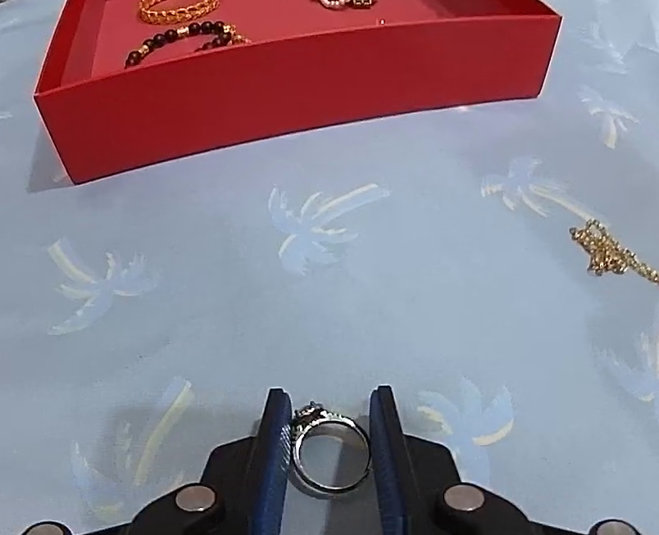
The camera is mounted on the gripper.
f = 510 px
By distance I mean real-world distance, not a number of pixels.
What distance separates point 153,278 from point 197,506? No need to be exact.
approximately 0.10 m

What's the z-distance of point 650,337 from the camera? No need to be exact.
approximately 0.14 m

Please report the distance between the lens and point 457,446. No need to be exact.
approximately 0.12 m

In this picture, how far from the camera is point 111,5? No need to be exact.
approximately 0.33 m

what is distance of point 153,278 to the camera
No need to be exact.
approximately 0.16 m

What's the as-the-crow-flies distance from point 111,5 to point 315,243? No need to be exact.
approximately 0.30 m

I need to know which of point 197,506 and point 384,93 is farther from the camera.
point 384,93

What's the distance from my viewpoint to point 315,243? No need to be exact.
approximately 0.17 m

